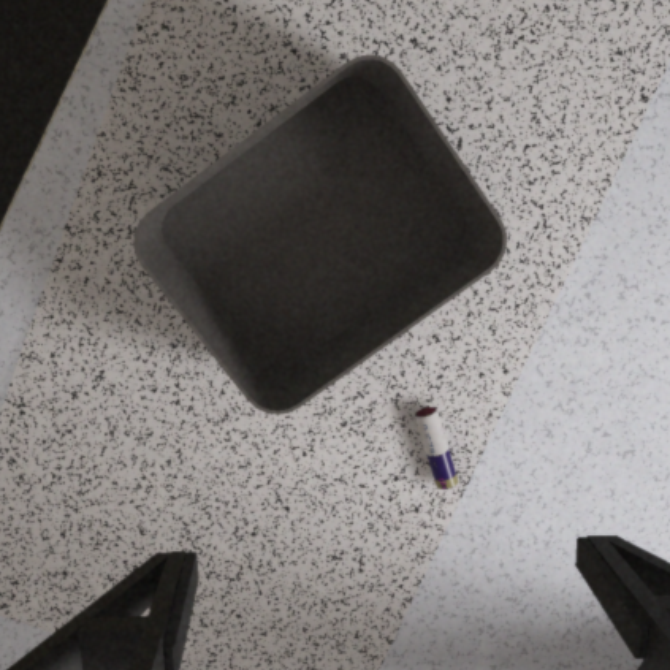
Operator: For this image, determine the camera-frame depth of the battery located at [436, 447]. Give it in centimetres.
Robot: 45
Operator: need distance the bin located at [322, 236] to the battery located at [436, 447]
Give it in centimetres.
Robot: 15
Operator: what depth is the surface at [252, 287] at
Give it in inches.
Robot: 17
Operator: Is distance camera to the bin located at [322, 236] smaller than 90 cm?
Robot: Yes
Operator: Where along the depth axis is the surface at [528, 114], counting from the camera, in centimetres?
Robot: 42
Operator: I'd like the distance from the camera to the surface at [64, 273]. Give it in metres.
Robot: 0.42
